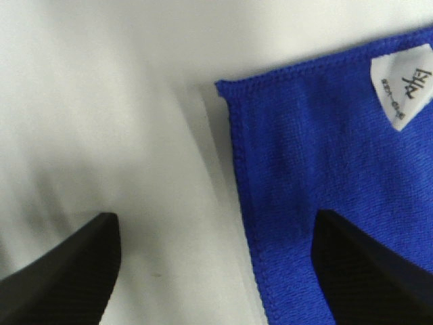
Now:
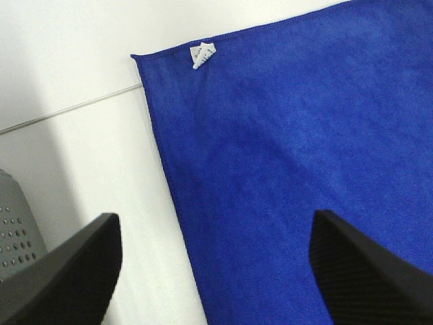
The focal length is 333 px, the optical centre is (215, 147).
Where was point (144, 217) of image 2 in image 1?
[127, 117]
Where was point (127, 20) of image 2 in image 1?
out of view
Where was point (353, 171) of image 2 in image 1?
out of view
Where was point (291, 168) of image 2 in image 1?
out of view
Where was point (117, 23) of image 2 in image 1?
out of view
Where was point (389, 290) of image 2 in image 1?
on the gripper
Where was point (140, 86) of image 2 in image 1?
out of view
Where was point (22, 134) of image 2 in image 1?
out of view
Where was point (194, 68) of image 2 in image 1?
out of view
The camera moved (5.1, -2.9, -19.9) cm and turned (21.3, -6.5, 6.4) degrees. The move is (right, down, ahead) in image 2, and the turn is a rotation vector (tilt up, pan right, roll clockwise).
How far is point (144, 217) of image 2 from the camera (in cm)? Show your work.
Match in image 1: (127, 117)
Lens distortion: small
Corrected for the turn = (127, 117) rotated by (-21.3, 6.5, -6.4) degrees = (168, 251)
Parallax in y = 251 - 217 = 34 px
Pixels from centre = 251 - 147 = 104 px
Depth = (focal length · move down - pixels from centre · move ahead) / parallax = (333 · (-2.9) - 104 · (-19.9)) / 34 = (-965.7 - (-2069.6)) / 34 = 1103.9 / 34 = 32.5 cm
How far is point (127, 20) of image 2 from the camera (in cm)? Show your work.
Match in image 1: out of view, so can't triangulate
Depth ≈ 34.6 cm
